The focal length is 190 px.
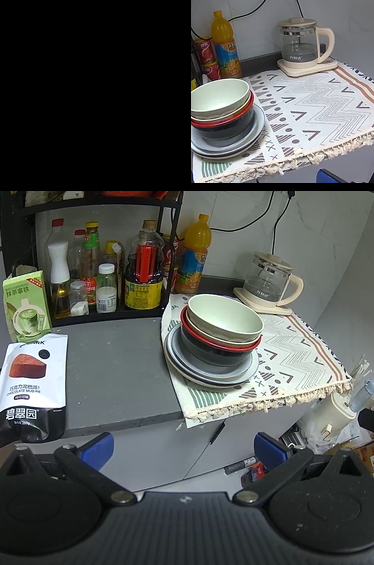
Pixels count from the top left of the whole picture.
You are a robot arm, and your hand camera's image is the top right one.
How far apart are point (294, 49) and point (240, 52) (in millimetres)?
245

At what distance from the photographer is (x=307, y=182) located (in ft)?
1.762

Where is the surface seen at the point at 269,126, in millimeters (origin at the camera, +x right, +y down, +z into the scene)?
(-34, 90, 494)

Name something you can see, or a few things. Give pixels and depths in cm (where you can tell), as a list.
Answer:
- red-rimmed black bowl [228, 128]: 38.0 cm
- glass kettle [302, 46]
- patterned cloth [320, 113]: 52.8 cm
- orange juice bottle [225, 49]: 67.4 cm
- pale green bowl [217, 97]: 47.4 cm

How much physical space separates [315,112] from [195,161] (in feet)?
1.127

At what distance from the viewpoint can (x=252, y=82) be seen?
71.3cm

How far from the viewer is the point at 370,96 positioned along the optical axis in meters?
0.584

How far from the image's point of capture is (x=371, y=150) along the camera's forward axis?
23.95 inches

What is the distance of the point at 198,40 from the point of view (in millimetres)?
652

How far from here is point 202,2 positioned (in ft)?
2.103

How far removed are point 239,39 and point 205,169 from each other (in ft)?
1.828

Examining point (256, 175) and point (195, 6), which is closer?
point (256, 175)

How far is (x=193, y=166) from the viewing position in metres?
0.386

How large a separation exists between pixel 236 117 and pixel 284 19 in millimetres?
576

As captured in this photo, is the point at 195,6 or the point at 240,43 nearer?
the point at 195,6

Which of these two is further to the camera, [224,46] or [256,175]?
[224,46]

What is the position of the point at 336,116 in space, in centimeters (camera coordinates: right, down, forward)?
(14.9, 6.5, 51.0)

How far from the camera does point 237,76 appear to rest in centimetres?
74.3
